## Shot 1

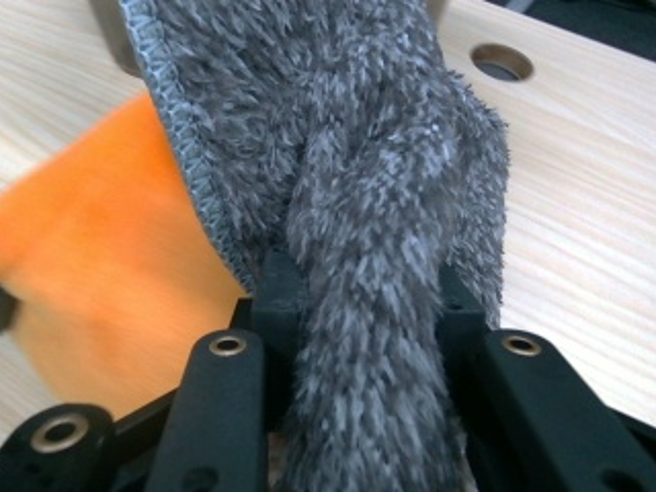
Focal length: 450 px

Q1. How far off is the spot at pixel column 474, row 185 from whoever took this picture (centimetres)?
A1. 12.0cm.

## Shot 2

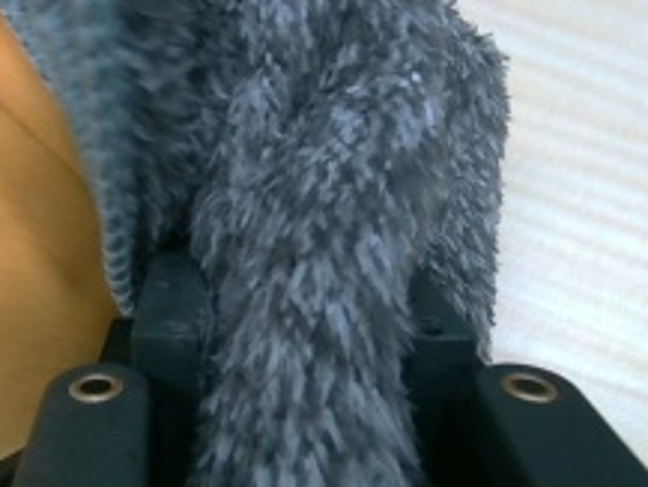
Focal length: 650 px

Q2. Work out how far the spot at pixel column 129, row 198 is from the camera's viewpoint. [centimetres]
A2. Somewhere near 9.2cm.

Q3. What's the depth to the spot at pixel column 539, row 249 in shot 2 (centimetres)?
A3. About 19.1cm.

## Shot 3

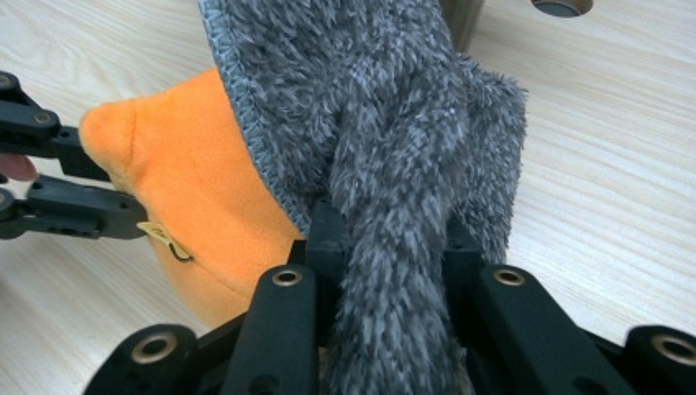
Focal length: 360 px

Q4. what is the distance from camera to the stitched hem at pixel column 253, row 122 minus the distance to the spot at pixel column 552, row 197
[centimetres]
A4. Estimated -12.0cm.

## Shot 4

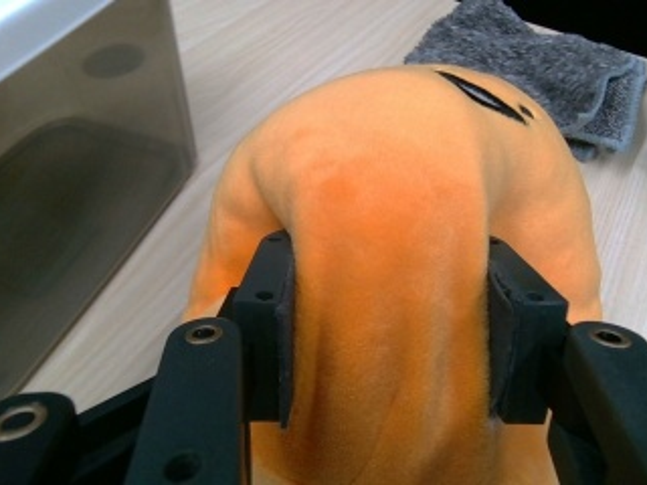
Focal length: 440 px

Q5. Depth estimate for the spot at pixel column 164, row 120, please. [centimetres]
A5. 23.1cm or so.

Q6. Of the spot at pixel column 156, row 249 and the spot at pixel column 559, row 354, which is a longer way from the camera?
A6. The spot at pixel column 156, row 249 lies farther out.

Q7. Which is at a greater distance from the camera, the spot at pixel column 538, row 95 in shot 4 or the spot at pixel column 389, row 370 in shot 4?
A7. The spot at pixel column 538, row 95 in shot 4 is the more distant one.

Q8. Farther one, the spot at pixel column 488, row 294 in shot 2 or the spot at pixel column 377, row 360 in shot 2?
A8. The spot at pixel column 488, row 294 in shot 2, by depth.

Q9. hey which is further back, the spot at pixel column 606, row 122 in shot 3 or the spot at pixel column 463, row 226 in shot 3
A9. I think the spot at pixel column 606, row 122 in shot 3.

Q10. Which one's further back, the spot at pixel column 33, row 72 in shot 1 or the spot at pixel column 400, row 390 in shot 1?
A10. The spot at pixel column 33, row 72 in shot 1 is the farther one.

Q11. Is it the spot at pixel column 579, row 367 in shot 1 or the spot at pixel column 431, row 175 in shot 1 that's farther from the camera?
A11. The spot at pixel column 579, row 367 in shot 1, by depth.

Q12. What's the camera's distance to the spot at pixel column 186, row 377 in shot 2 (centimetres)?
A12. I'd say 7.5cm.

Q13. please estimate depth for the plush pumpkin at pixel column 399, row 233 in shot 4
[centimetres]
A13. The depth is 8.1cm.

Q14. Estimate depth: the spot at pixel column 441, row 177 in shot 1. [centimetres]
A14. Close to 8.8cm.

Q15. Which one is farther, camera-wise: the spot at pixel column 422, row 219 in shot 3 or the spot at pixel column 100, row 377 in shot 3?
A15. The spot at pixel column 422, row 219 in shot 3 is deeper.

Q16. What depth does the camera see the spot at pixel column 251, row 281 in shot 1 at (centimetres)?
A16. 10.4cm, roughly.

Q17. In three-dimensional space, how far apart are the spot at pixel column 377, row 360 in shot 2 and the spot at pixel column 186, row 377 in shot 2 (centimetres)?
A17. Just about 2.2cm.

